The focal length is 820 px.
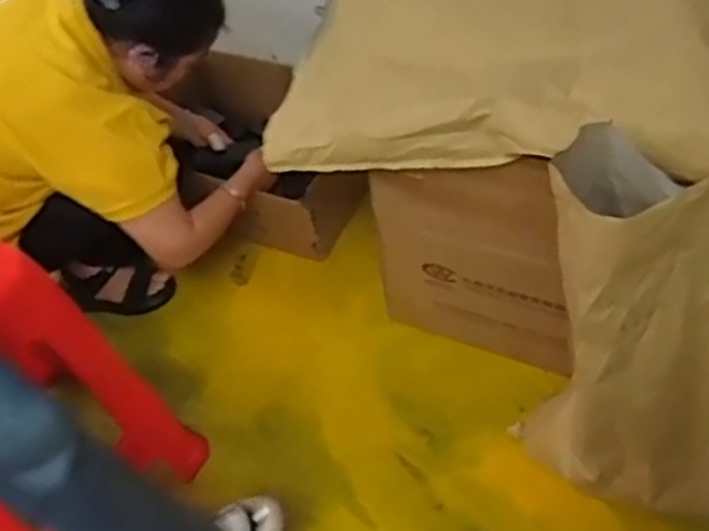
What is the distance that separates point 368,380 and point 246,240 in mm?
425

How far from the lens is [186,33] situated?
137.8 cm

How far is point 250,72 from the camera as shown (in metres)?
1.868

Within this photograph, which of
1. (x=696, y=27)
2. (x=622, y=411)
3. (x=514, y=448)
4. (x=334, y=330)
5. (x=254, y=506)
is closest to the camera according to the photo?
(x=696, y=27)

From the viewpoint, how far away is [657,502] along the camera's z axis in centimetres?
120.7

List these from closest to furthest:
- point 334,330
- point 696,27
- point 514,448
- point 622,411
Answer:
point 696,27, point 622,411, point 514,448, point 334,330

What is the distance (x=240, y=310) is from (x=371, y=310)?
273 mm

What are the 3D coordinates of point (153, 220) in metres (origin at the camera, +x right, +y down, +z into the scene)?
(-0.345, -0.078, 1.432)

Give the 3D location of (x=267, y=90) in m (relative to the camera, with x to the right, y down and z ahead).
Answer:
(-0.198, -0.404, 1.890)

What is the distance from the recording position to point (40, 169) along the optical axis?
1337mm

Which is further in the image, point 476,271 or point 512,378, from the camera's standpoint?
point 512,378

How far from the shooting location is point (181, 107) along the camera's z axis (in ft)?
5.486

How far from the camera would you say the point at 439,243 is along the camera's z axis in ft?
4.367

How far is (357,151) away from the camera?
119.2 centimetres

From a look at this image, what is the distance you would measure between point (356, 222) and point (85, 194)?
0.556 metres

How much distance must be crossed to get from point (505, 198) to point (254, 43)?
0.874 meters

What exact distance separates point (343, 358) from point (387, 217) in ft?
1.238

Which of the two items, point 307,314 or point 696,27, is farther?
point 307,314

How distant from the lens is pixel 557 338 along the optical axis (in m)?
1.406

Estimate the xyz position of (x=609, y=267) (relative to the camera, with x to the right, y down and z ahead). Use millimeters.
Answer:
(276, 2, 867)

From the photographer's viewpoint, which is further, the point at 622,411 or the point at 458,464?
the point at 458,464

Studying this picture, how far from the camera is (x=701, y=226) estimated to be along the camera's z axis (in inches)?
34.49

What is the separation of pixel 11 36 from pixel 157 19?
0.730ft
